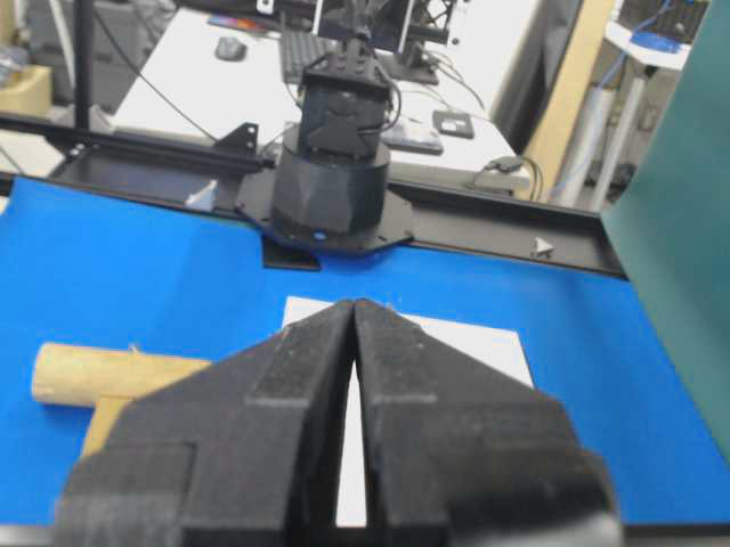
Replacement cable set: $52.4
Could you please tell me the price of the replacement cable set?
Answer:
$52.4
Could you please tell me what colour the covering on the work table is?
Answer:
Bright blue
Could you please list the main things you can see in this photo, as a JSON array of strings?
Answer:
["gripper fingers", "robot arm base", "wooden mallet-like object", "white rectangular sheet", "table covering", "computer mouse", "keyboard", "metal frame", "cables"]
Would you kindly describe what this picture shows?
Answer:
A dark robot gripper hovers over a covered work table in what looks like a lab, with a robot arm's base mounted at the back and a cluttered desk behind it.
How distant is point (119, 332) from the hammer at (97, 374)?
Answer:
As the crow flies, the hammer at (97, 374) to point (119, 332) is 9.2 cm.
